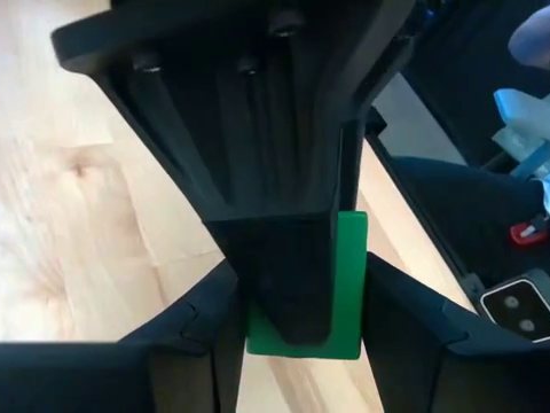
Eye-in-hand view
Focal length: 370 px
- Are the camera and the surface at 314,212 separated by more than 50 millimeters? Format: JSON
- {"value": true}
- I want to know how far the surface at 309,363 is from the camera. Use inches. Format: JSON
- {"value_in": 8.8}
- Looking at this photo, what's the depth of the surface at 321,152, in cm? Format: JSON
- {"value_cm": 6.5}
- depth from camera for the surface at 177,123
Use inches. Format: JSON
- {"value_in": 2.7}
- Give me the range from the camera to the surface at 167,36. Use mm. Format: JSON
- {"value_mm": 55}
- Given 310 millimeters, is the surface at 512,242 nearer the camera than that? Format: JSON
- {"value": false}
